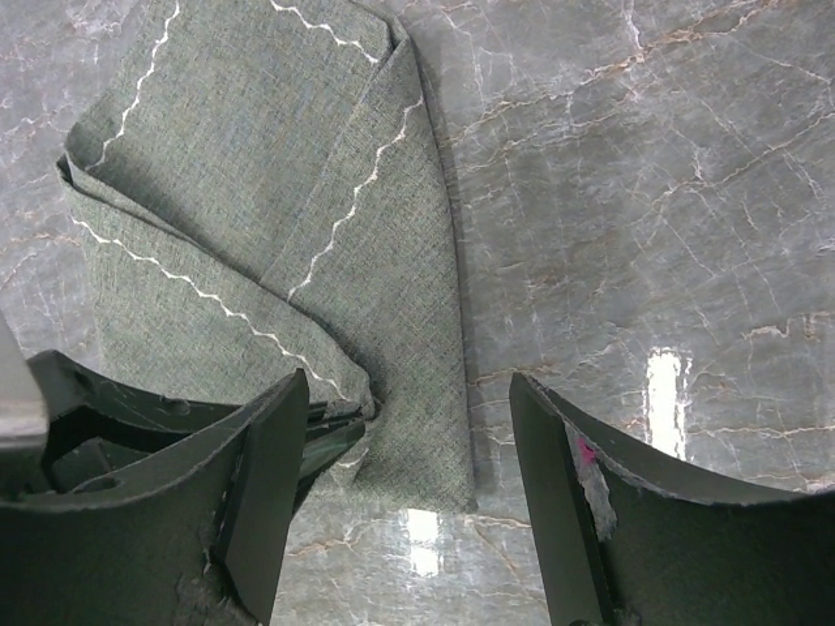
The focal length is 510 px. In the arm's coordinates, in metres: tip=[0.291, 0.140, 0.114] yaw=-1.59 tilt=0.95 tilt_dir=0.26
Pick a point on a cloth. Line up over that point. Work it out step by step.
Cloth: pixel (253, 176)
Where the gripper would land: (486, 363)
Offset right in the picture ≈ -0.131 m
Offset up in the picture ≈ 0.104 m
Picture right, in the arm's axes = (cos(yaw), sin(yaw)) = (cos(-1.59), sin(-1.59)) = (-0.019, -1.000)
Picture up, in the arm's axes = (-sin(yaw), cos(yaw)) = (1.000, -0.019)
Move = offset right × picture right + offset up × picture up = -0.131 × (-0.019, -1.000) + 0.104 × (1.000, -0.019) = (0.106, 0.129) m
New position = tip + move = (0.291, 0.140) + (0.106, 0.129) = (0.397, 0.269) m
Distance to move = √(0.106² + 0.129²) = 0.167 m
Already lined up (within 0.02 m)? 0.167 ≥ 0.02, so no
